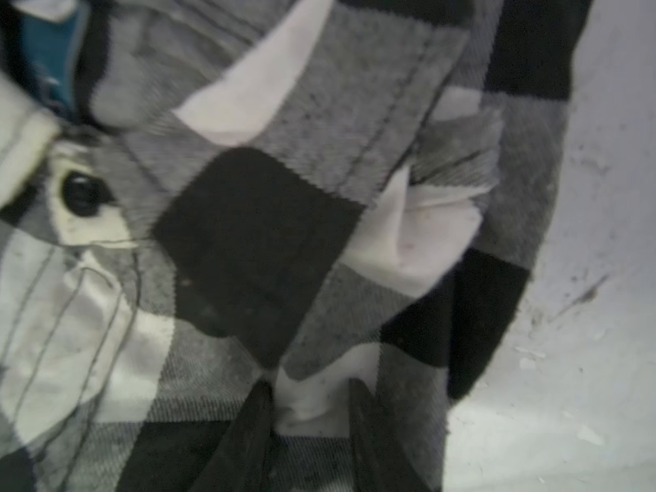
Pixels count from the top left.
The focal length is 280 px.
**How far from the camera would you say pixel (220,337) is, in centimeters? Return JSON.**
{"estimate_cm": 9.1}

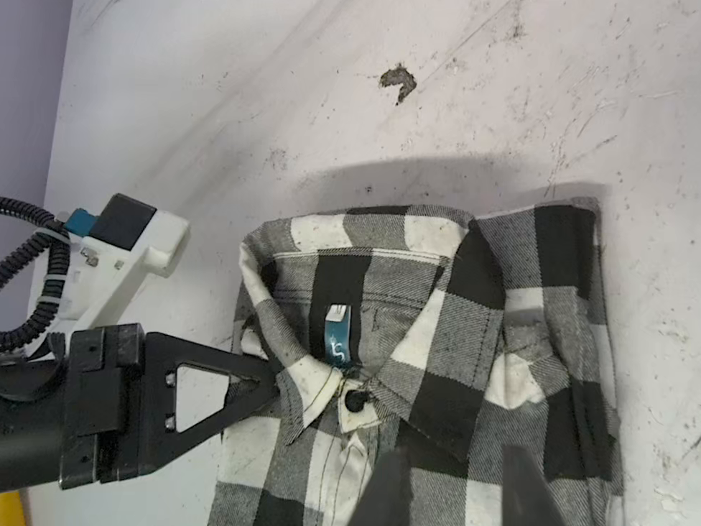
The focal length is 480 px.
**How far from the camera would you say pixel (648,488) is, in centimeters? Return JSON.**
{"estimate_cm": 21.4}

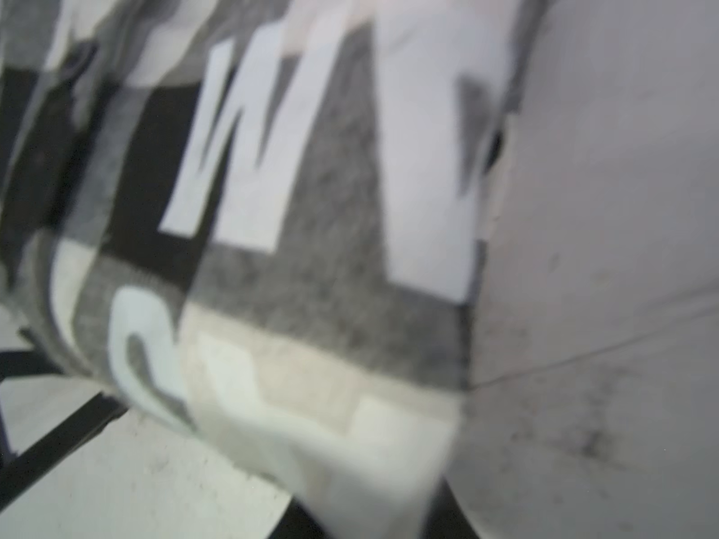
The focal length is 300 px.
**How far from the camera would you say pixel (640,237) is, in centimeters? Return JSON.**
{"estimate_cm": 7.5}

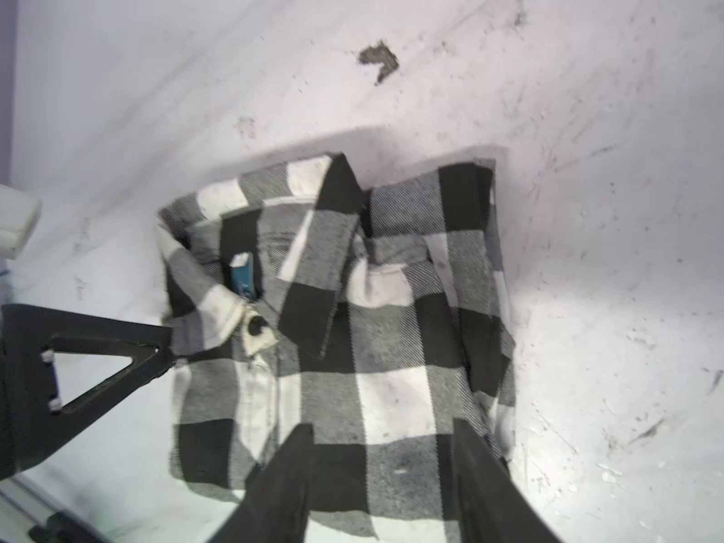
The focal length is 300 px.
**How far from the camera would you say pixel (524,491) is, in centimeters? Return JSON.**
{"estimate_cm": 17.5}

